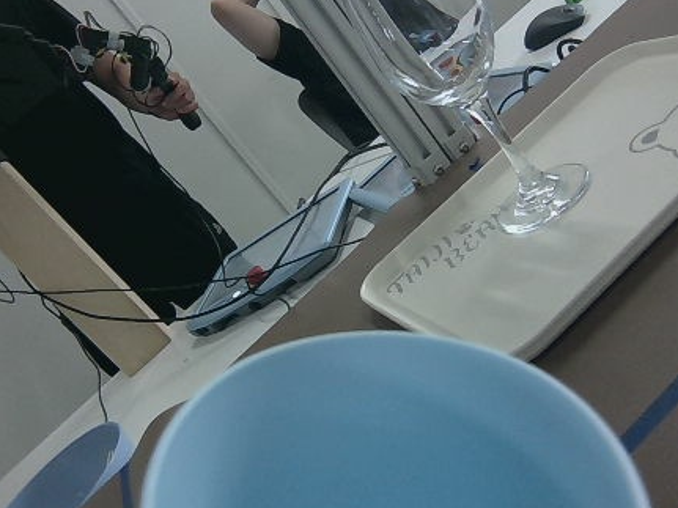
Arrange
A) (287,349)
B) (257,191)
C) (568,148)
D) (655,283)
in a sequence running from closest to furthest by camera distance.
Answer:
(287,349) → (655,283) → (568,148) → (257,191)

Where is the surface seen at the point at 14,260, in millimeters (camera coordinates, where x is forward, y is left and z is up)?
(1138, 508, -10)

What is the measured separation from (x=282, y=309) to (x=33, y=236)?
17.50 inches

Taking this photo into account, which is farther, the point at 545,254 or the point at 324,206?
the point at 324,206

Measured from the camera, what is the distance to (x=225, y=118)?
246.9cm

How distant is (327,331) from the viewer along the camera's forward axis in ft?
1.882

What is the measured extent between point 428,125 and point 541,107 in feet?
0.329

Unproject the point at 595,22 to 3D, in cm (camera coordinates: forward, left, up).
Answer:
(106.6, -37.5, 33.9)

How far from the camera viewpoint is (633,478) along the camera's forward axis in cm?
17.0

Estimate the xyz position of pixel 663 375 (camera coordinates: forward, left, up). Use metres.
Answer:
(0.317, -0.138, -0.052)

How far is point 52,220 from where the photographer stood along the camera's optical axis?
114.6cm

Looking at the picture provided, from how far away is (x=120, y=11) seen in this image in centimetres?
230.4

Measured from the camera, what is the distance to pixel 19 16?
1.541m

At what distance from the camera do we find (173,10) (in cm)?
236.3

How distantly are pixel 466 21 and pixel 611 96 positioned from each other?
189 millimetres

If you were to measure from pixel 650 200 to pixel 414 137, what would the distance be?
0.266 meters

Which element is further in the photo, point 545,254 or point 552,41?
point 552,41

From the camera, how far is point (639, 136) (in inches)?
19.17

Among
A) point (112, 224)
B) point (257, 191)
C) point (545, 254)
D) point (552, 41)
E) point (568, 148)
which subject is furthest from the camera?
point (257, 191)

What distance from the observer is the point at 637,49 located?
0.585 meters

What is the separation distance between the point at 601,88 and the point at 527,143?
0.245 ft

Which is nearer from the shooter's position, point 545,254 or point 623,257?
point 623,257

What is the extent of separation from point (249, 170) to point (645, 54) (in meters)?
2.023
